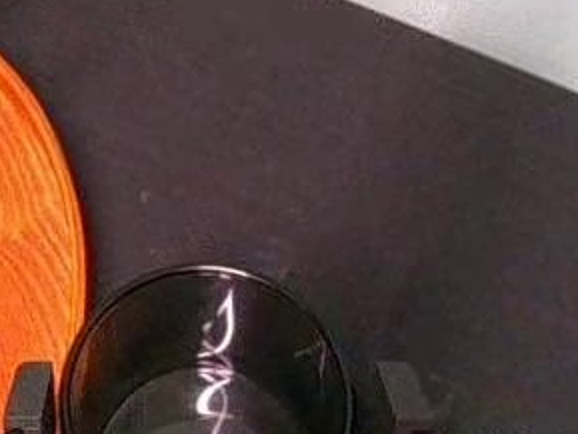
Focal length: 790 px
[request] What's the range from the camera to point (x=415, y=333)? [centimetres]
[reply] 25.5cm
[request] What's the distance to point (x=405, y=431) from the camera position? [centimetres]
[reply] 17.0cm
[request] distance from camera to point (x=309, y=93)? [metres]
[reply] 0.311m
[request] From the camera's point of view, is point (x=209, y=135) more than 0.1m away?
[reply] yes
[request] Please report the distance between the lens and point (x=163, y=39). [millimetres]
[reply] 324mm
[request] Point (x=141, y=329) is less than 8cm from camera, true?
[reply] no
